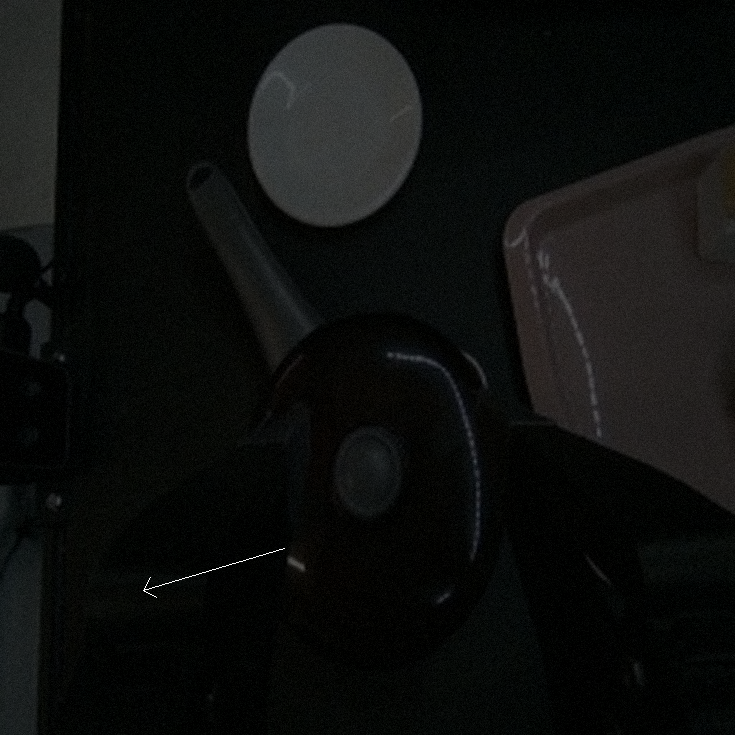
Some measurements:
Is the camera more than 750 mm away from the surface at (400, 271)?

No.

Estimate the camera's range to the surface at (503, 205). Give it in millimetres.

315

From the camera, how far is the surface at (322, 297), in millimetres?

312

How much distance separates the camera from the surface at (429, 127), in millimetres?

331

